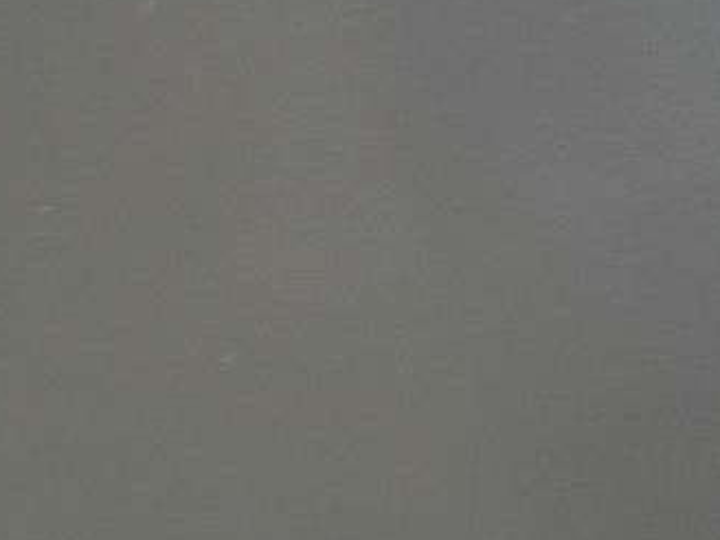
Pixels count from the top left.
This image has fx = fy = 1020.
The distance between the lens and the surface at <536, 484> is 26.5 centimetres.
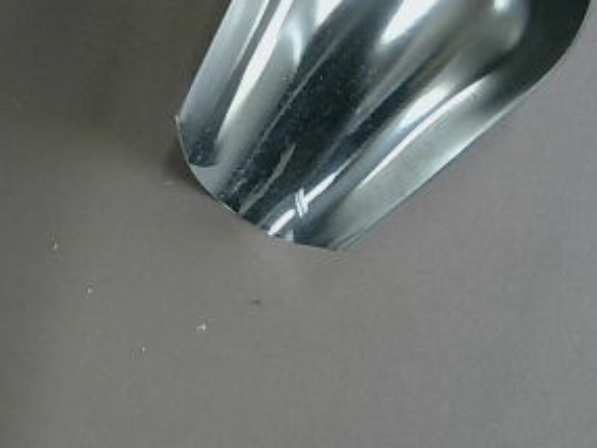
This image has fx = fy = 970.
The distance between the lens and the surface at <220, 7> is 32.2 centimetres.
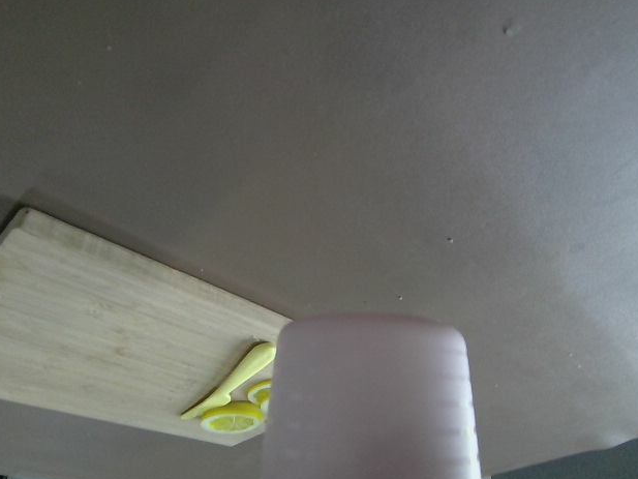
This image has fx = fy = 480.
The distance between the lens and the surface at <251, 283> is 34.4 centimetres.
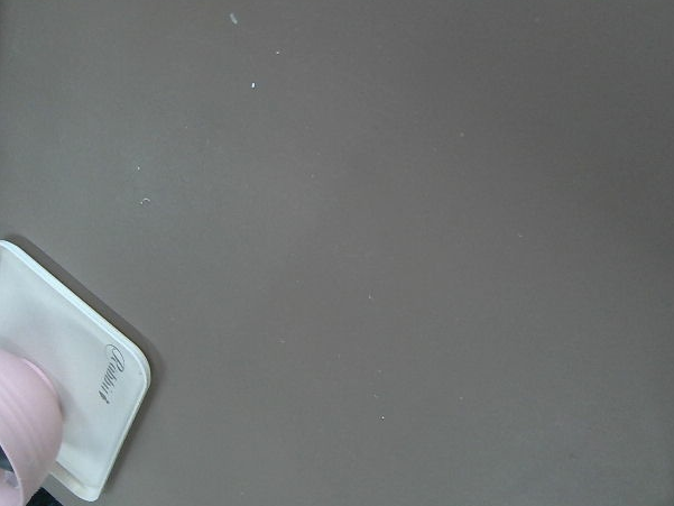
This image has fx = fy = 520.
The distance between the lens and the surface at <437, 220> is 33.1 centimetres.
